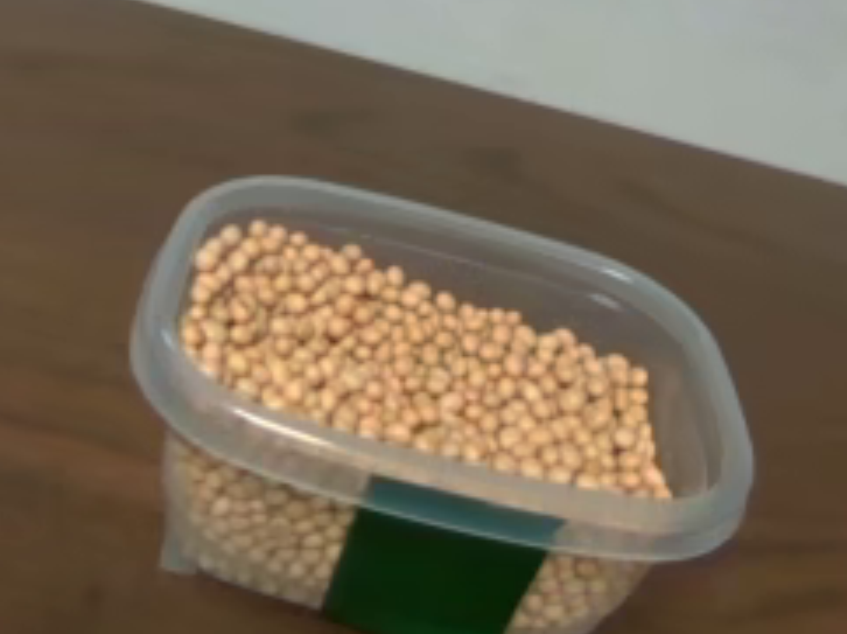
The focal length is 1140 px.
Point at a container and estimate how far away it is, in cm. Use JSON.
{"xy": [246, 450], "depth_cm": 25.1}
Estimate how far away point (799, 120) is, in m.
0.640
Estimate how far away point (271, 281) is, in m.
0.313
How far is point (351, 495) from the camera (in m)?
0.253
